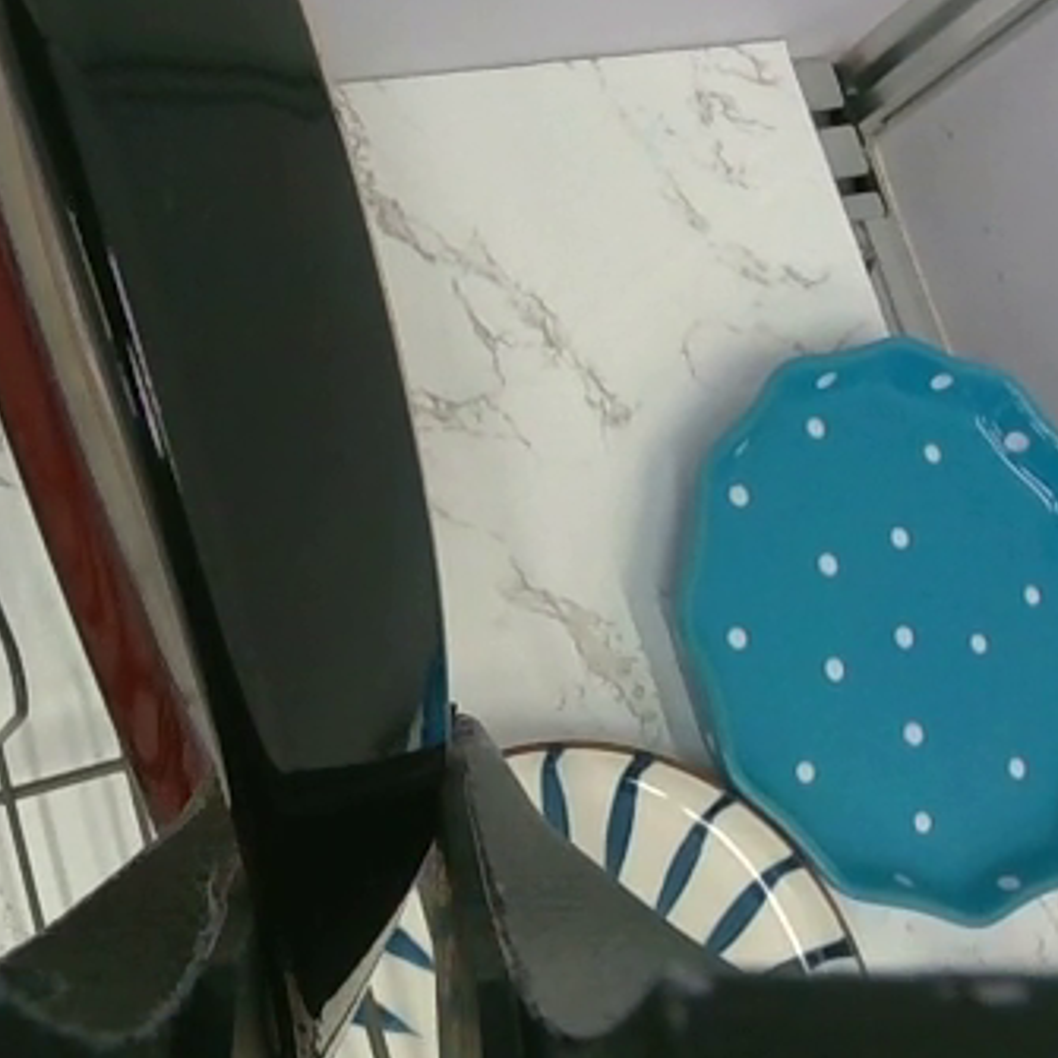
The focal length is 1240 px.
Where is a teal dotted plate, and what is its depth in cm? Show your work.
Location: (914, 614)
Edges: (808, 358), (1021, 902)
Apparent size = sqrt((1021 - 808)**2 + (902 - 358)**2) = 584 px
Physical size ~ 19.4 cm
Distance = focal length * physical size / apparent size = 1240 * 19.4 / 584 = 41.2 cm
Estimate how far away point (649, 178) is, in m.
0.441
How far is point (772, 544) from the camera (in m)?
0.415
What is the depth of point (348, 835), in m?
0.111
